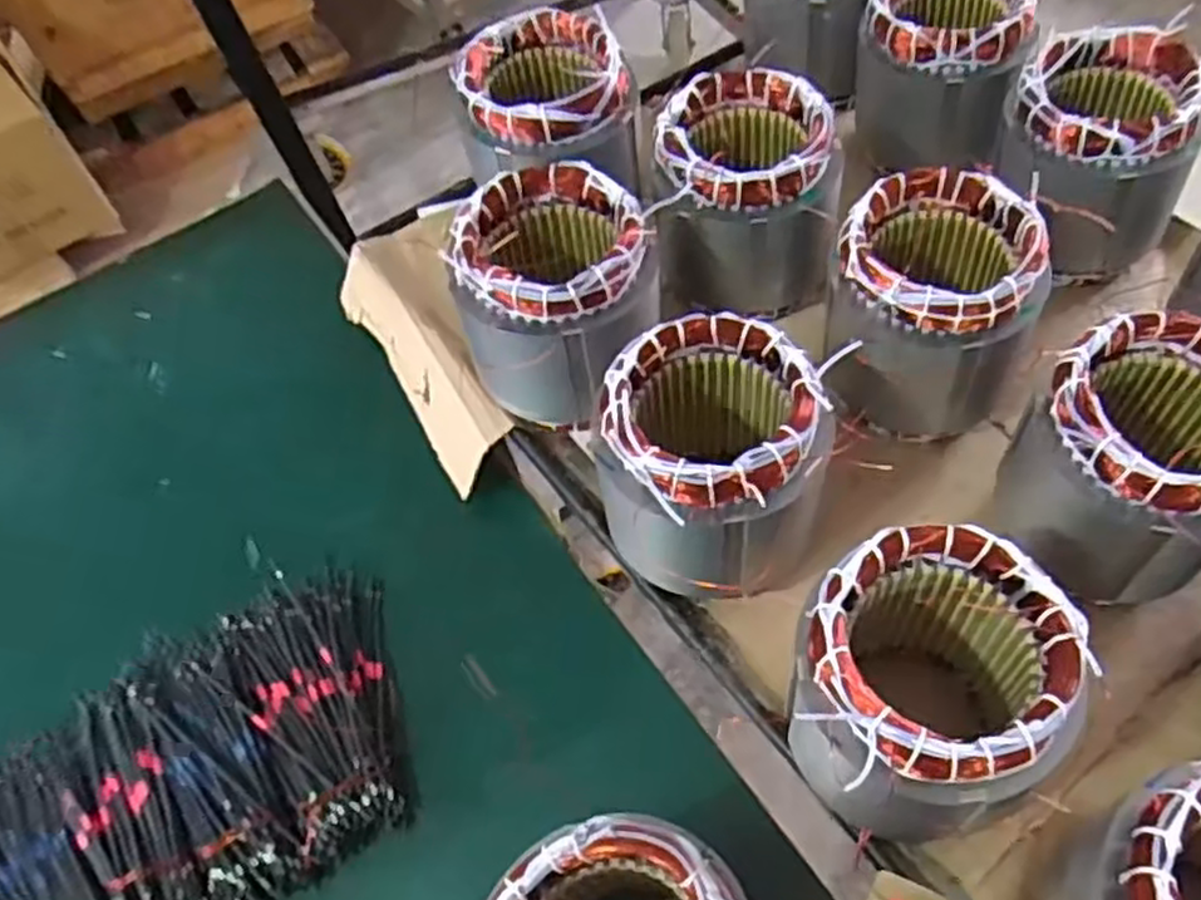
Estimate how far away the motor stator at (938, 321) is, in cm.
66.5
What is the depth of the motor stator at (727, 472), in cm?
59.6
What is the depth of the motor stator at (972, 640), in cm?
50.1
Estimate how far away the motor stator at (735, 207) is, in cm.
74.2
